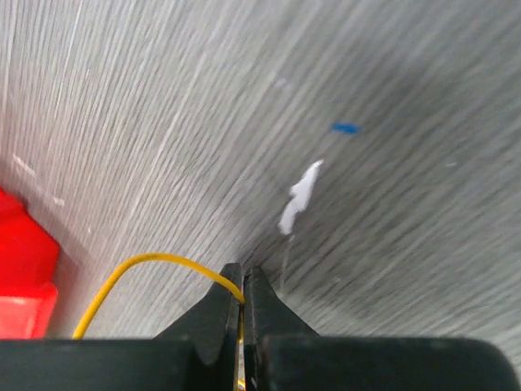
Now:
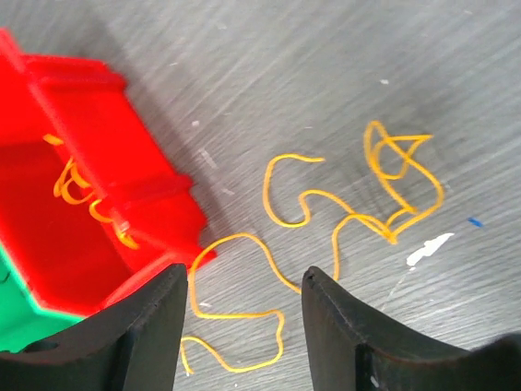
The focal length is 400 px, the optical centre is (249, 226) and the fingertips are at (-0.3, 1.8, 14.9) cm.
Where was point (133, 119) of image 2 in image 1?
out of view
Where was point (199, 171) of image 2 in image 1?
[25, 185]
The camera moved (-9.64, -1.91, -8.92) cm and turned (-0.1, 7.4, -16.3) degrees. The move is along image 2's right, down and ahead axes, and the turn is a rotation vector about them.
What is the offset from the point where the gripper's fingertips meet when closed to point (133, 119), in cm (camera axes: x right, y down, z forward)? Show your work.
Match in image 1: out of view, so can't triangulate
Depth ≈ 28.5 cm
Right of the camera = (x - centre x) · depth / focal length = (133 - 249) · 28.5 / 400 = -8.3 cm
Down from the camera = (y - centre y) · depth / focal length = (119 - 226) · 28.5 / 400 = -7.6 cm
From the fingertips = (right, down, depth) - fingertips = (-8.3, -7.6, 28.5) - (-0.3, 1.8, 14.9) = (-8.0, -9.4, 13.6) cm
Between the fingers? no
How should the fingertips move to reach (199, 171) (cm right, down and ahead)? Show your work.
Match in image 1: (25, 185)
Lens distortion: small
Corrected for the turn = (25, 185) rotated by (0.1, -7.4, 16.3) degrees = (-25, 107)
Disparity in x = -25 - 199 = -224 px
Pixels from centre = -25 - 249 = -274 px
Depth = (focal length · move right - pixels from centre · move ahead) / disparity = (400 · (-9.64) - (-274) · (-8.92)) / (-224) = (-3856 - 2444.08) / (-224) = -6300.08 / (-224) = 28.1 cm
Right of the camera = (x - centre x) · depth / focal length = (199 - 249) · 28.1 / 400 = -3.5 cm
Down from the camera = (y - centre y) · depth / focal length = (171 - 226) · 28.1 / 400 = -3.9 cm
From the fingertips = (right, down, depth) - fingertips = (-3.5, -3.9, 28.1) - (-0.3, 1.8, 14.9) = (-3.2, -5.7, 13.2) cm
Between the fingers? no
